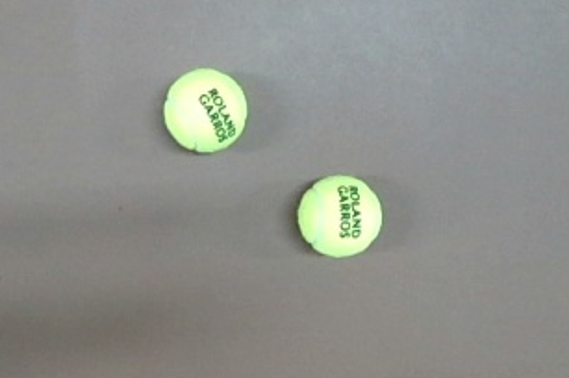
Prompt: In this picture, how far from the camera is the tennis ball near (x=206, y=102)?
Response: Around 57 cm.

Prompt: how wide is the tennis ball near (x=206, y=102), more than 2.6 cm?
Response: Yes.

